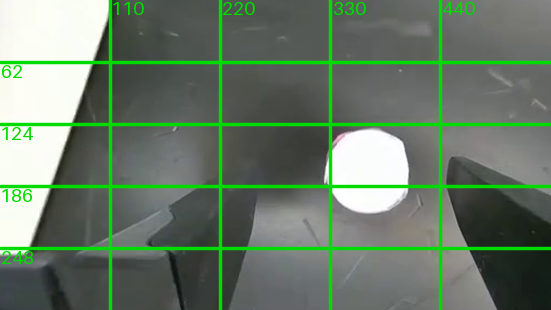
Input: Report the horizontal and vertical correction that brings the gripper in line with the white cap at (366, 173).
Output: right by 0.1 cm, up by 0.3 cm
